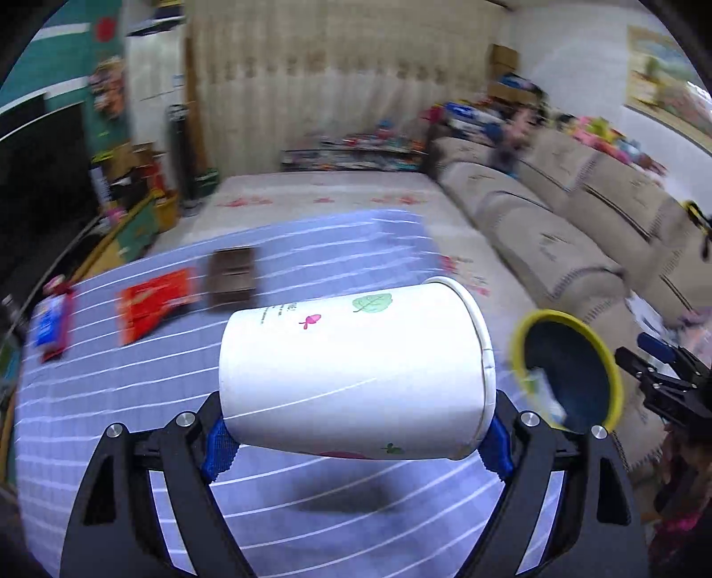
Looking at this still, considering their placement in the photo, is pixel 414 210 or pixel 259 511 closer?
pixel 259 511

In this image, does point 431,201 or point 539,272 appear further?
point 431,201

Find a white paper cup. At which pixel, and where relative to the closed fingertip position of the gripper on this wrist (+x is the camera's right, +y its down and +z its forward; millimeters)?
(356,369), offset (1, -14, -56)

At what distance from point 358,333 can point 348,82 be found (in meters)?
2.77

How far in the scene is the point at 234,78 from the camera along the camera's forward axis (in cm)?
174.9

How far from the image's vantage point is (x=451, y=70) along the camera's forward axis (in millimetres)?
1898

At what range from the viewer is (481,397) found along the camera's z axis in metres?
0.07

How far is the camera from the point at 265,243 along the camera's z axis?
34.4 centimetres

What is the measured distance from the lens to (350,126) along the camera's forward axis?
2.34 metres

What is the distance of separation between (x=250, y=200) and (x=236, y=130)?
3.455 feet

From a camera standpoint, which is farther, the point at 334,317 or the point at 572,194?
the point at 572,194

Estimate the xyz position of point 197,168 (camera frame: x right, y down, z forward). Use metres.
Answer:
(-1.398, -1.121, 1.984)

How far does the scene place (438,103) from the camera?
2.18m

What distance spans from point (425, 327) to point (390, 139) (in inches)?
105.14

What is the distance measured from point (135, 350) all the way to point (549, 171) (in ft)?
7.21

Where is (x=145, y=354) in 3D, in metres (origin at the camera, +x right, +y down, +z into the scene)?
(-0.221, 0.065, 0.224)

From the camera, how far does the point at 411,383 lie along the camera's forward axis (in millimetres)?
73

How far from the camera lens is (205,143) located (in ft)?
6.88
